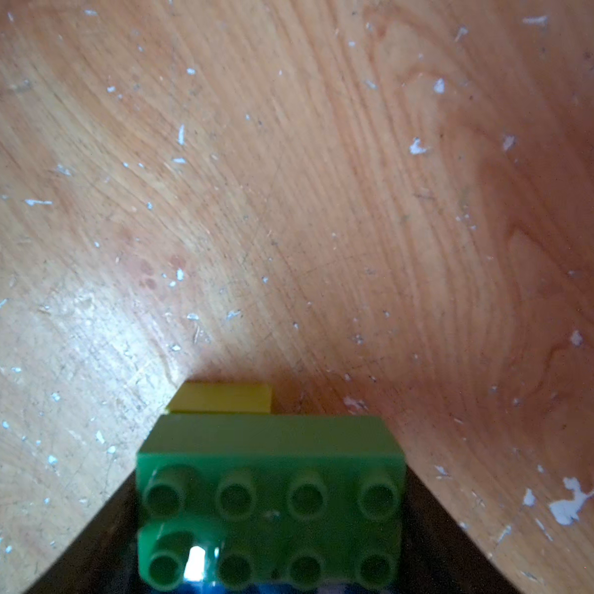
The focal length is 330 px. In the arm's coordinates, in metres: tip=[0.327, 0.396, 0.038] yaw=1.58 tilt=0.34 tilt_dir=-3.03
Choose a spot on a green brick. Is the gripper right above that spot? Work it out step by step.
Green brick: pixel (269, 493)
Going straight down, the gripper lands at: (275, 481)
Gap right in the image ≈ -0.001 m
Gap up in the image ≈ 0.012 m (as if seen from straight overhead; perspective puts the point's pixel below the landing spot)
Image right, in the arm's axes = (cos(yaw), sin(yaw)) = (cos(1.58), sin(1.58)) = (-0.009, 1.000)
Image up, in the arm's axes = (-sin(yaw), cos(yaw)) = (-1.000, -0.009)
Move = gap right × image right + gap up × image up = -0.001 × (-0.009, 1.000) + 0.012 × (-1.000, -0.009) = (-0.012, -0.001) m
Goal = tip + move = (0.327, 0.396) + (-0.012, -0.001) = (0.315, 0.395) m
Distance to move = √((-0.012)² + (-0.001)²) = 0.012 m
Lined up (within 0.02 m)? 0.012 < 0.02, so yes
